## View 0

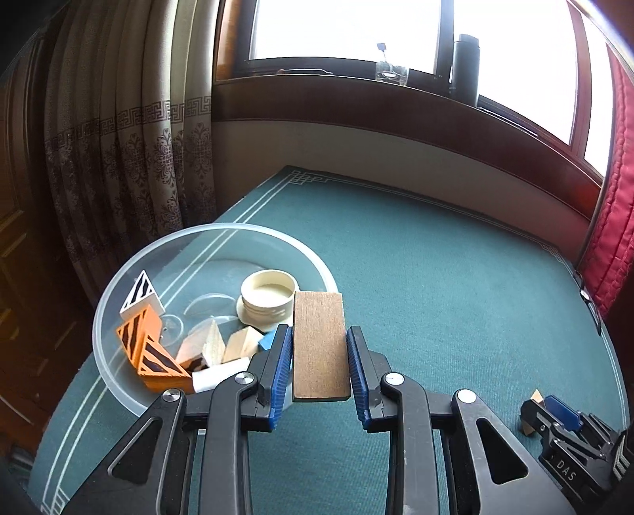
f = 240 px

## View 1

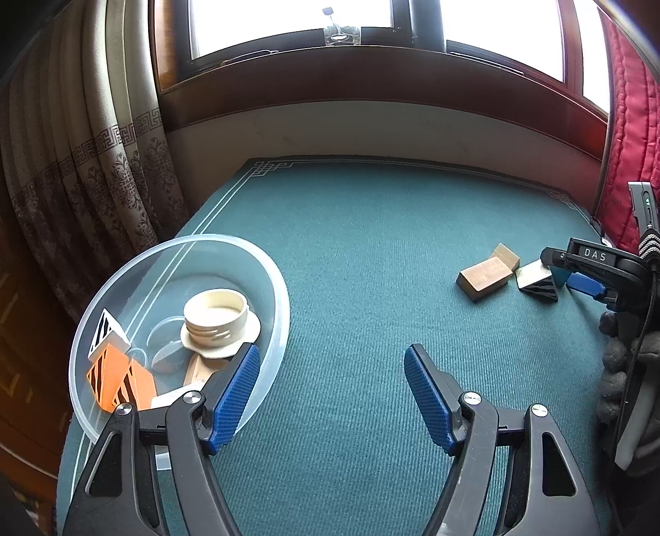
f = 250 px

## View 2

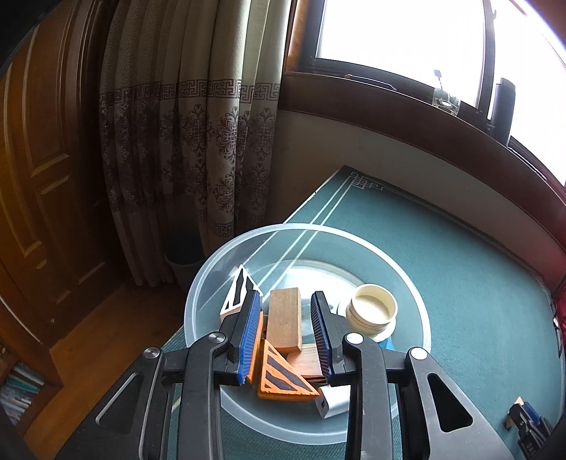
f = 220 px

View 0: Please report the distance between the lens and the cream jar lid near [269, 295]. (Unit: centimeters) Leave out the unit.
21.1
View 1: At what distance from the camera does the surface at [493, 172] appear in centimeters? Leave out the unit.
41.7
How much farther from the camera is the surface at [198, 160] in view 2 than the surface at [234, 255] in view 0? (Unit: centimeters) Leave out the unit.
27.1
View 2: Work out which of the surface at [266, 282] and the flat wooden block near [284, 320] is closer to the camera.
flat wooden block near [284, 320]
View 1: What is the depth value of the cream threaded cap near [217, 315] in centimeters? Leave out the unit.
17.7
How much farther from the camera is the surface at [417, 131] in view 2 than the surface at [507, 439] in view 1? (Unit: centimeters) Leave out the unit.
32.8
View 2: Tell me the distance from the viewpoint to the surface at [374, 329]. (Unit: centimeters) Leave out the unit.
17.4
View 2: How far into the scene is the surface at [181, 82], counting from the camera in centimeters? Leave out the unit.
44.0
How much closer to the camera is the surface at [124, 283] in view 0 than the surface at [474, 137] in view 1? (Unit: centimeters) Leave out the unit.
19.7
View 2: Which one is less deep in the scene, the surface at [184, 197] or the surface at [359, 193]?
surface at [359, 193]
